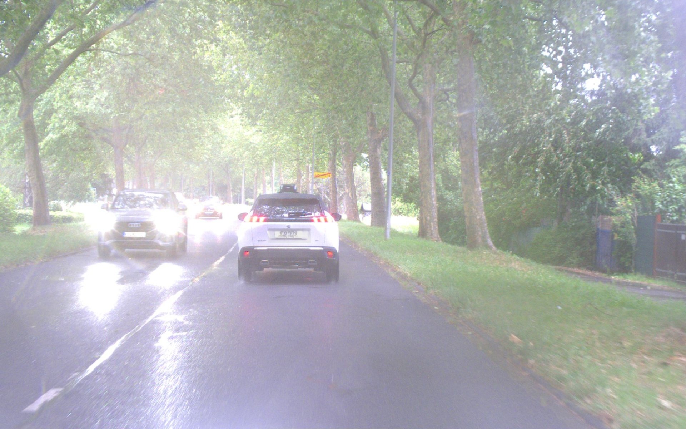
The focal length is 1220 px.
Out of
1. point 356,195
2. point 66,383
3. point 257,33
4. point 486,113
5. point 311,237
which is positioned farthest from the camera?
point 356,195

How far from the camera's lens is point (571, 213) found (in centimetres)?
4598

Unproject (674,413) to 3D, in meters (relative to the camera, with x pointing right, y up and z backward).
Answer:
(2.18, -1.32, -7.98)

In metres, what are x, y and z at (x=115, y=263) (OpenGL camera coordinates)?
(-4.55, -1.08, -24.78)

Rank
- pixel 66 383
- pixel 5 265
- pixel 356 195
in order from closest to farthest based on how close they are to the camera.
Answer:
pixel 66 383 → pixel 5 265 → pixel 356 195

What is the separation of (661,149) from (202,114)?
4084cm

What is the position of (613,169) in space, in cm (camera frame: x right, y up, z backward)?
(942, 139, -4231)

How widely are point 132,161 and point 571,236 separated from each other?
39866mm

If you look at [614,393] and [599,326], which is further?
[599,326]

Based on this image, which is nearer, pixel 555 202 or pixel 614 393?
pixel 614 393

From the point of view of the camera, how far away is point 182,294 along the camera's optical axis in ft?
58.0

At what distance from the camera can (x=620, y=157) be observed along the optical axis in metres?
42.9

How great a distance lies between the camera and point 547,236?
151 ft

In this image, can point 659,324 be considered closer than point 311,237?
Yes

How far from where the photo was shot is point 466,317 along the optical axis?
47.8 ft

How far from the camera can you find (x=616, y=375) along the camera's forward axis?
9.45 meters

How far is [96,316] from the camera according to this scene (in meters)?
14.7

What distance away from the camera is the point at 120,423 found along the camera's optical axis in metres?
7.93

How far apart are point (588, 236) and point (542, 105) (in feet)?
24.0

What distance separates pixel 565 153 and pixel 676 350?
99.8ft

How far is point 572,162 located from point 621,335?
29974 millimetres

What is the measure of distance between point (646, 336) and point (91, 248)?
2161 cm

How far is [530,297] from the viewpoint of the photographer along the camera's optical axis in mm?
15801
